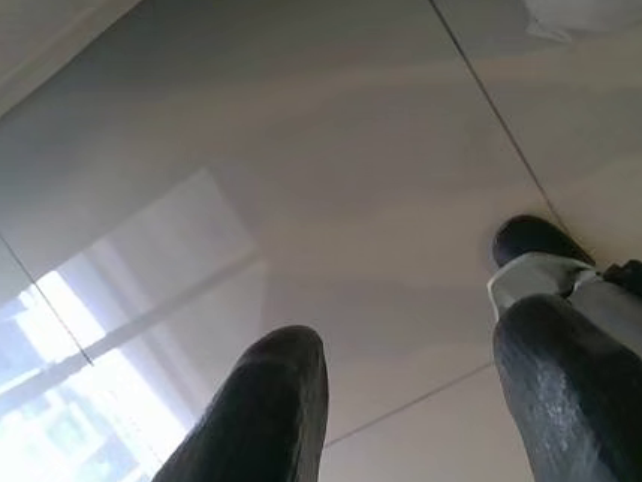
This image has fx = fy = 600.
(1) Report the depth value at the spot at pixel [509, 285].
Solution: The depth is 31.7 cm.
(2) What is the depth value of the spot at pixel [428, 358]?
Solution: Maybe 67.0 cm.
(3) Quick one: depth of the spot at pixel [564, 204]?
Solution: Depth: 62.2 cm.
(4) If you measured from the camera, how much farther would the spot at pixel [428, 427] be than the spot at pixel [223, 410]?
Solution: 61.3 cm, approximately.
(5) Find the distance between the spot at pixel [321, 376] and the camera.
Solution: 9.2 cm.
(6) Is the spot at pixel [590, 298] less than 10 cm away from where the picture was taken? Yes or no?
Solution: No.
